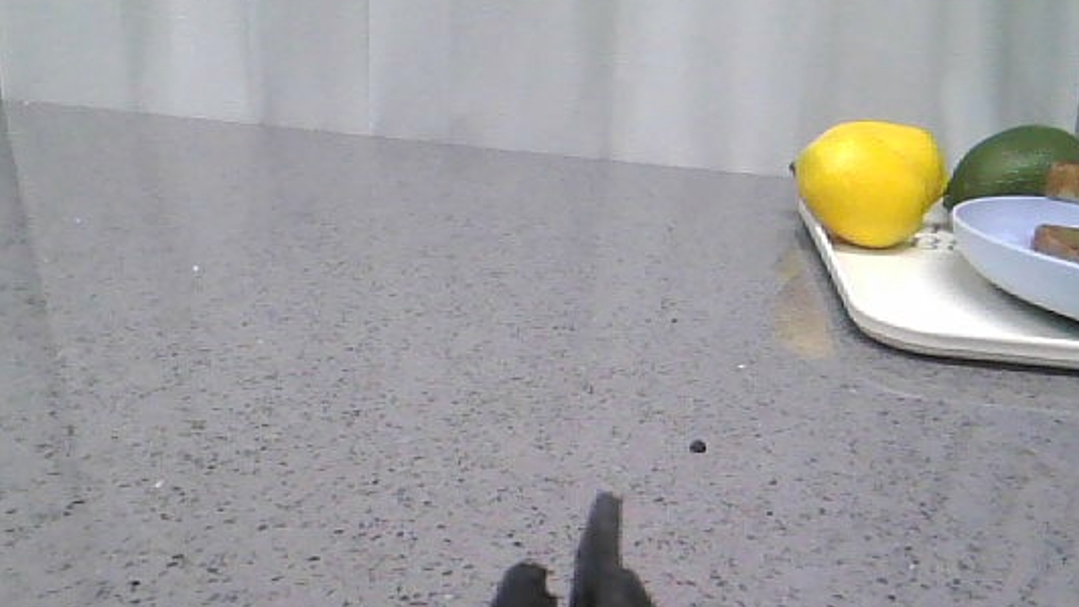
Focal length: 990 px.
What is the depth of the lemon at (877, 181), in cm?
57.1
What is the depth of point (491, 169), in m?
0.706
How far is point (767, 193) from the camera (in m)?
0.703
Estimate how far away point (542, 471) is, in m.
0.314
